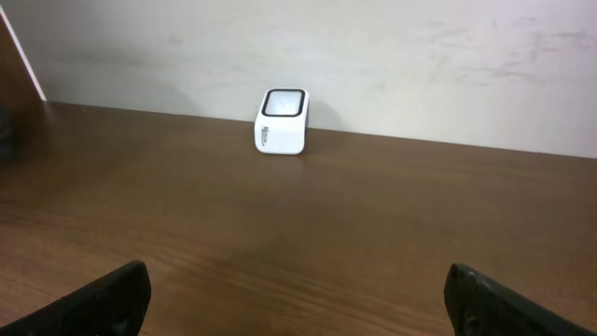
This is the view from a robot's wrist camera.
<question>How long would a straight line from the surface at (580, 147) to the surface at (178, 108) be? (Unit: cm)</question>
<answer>About 82.2 centimetres.</answer>
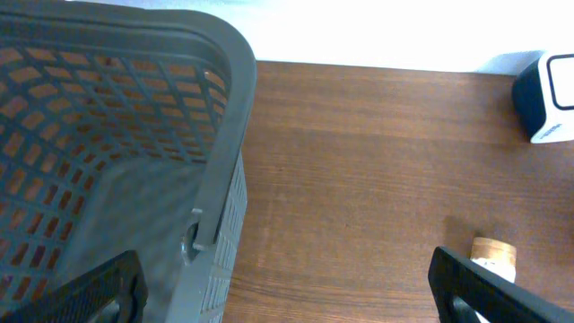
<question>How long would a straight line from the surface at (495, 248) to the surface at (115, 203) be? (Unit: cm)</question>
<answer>About 54.2 centimetres.</answer>
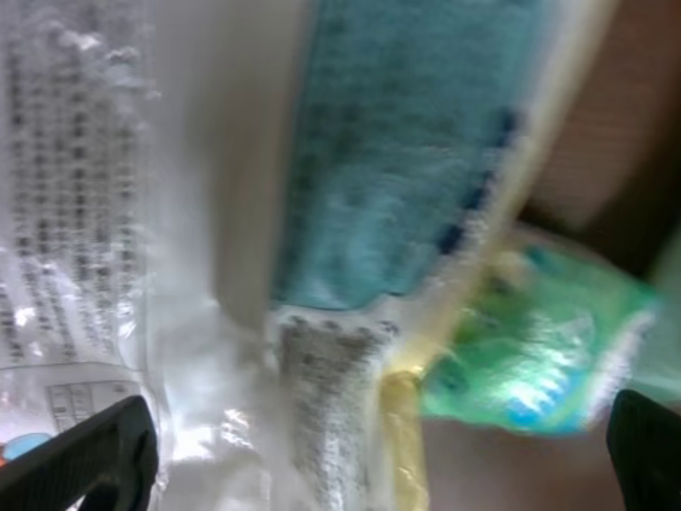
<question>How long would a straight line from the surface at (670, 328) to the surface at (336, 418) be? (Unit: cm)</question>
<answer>About 10.2 centimetres.</answer>
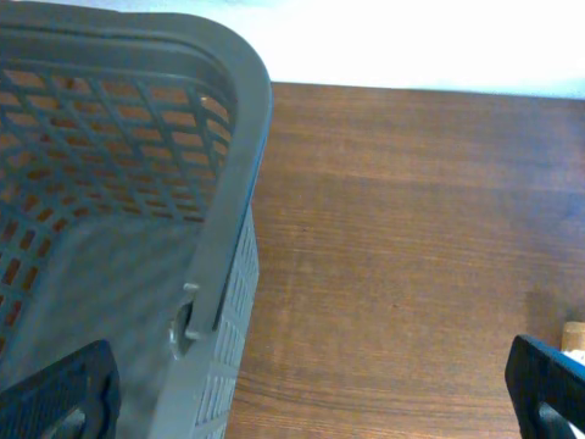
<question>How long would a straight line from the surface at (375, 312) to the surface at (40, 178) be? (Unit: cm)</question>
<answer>About 37.7 centimetres.</answer>
